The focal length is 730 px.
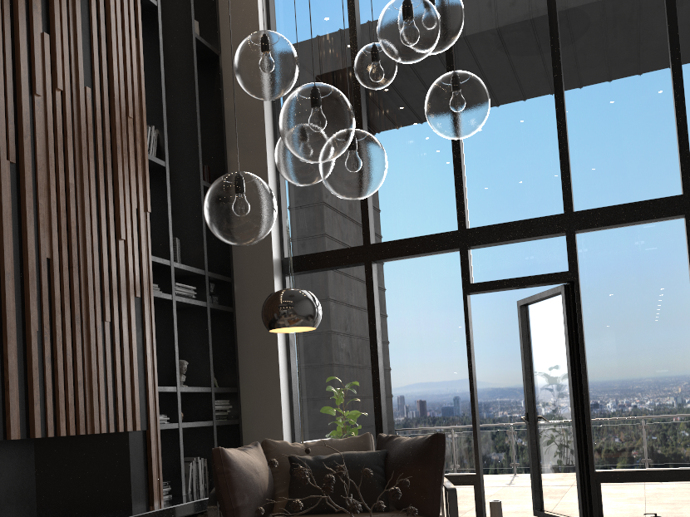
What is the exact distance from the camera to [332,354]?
21.7 ft

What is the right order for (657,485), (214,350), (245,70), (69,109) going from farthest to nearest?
1. (214,350)
2. (657,485)
3. (69,109)
4. (245,70)

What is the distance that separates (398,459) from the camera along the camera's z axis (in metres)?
4.38

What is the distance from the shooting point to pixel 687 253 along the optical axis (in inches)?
223

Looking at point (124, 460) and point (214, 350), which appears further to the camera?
point (214, 350)

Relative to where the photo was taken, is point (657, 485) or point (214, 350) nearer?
point (657, 485)

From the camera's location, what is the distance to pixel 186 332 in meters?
6.36

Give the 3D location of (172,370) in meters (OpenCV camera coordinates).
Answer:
(-1.39, 0.89, 5.76)

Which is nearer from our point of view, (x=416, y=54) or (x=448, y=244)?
(x=416, y=54)

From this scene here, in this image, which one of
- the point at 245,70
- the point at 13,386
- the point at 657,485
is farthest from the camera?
the point at 657,485

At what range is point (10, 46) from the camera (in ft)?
14.7

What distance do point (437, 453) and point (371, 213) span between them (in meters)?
2.95

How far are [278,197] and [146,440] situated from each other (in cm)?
280

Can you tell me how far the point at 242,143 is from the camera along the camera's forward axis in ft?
23.1

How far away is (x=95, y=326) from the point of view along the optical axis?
4.75 metres

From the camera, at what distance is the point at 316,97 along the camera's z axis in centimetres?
226

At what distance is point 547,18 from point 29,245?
451 centimetres

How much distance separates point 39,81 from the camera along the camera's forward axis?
4650mm

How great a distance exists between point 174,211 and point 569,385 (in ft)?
12.2

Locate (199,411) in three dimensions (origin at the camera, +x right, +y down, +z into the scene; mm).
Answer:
(-1263, 1318, 6185)

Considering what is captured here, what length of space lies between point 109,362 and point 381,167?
2.99 m

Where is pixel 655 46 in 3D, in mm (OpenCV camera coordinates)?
(2410, -1614, 6052)

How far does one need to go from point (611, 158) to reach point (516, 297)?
1798 cm
